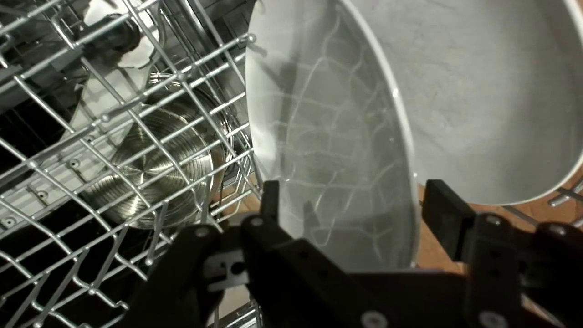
Q: Please tell me the depth of point (468,140) as seen from the camera. A rough figure will do. Answer in a sentence.
A: Point (468,140) sits about 196 mm away.
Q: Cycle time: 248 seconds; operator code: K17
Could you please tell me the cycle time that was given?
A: The cycle time given was 248 seconds.
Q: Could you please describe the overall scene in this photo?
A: The photo looks into what appears to be a dishwasher, with a metal wire rack on the left and pale dishes in the middle and on the right. A round, shiny metal object with concentric rings shows through the wires. Dark gripper fingers reach in from the bottom edge, and an orange-brown surface is visible behind them.
Q: distance from camera to the point at (150,168)? A rough figure will do. Answer in a sentence.
A: The depth is 479 mm.
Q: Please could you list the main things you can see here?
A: Wire rack, pale dishes, round ringed metal object, black gripper fingers
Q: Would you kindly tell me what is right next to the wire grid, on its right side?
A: A pale, upright dish with light streaks across its surface is next to the wire grid.
Q: For this image, determine the depth of point (87,68). A rough figure will do. Answer in a sentence.
A: The depth is 232 mm.
